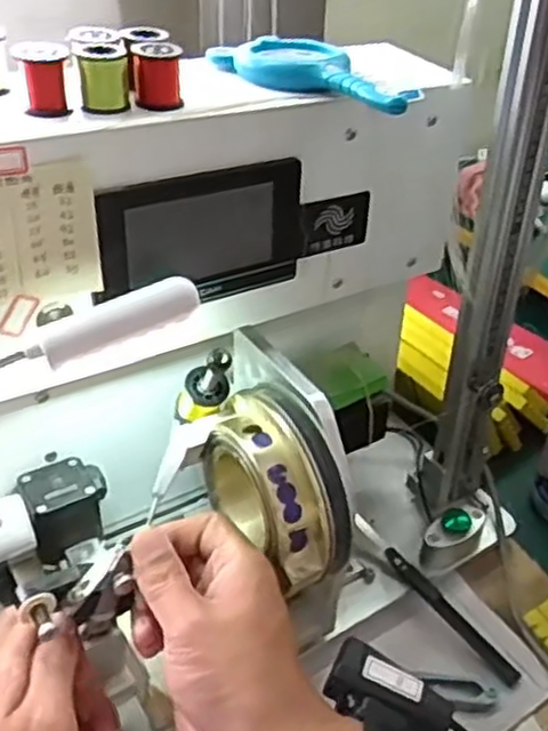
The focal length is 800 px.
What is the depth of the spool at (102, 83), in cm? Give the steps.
Opposite edges: (102, 44), (102, 115)
Physical size ≈ 3.9 cm
Apparent size = 115 − 44 = 71 px
Distance = focal length × physical size / apparent size = 800 × 3.9 / 71 = 43.9 cm
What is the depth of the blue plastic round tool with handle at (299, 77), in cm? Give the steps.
Opposite edges: (206, 51), (420, 95)
Physical size ≈ 13.9 cm
Apparent size = √((420 − 206)² + (95 − 51)²) = 218 px
Distance = focal length × physical size / apparent size = 800 × 13.9 / 218 = 51.0 cm
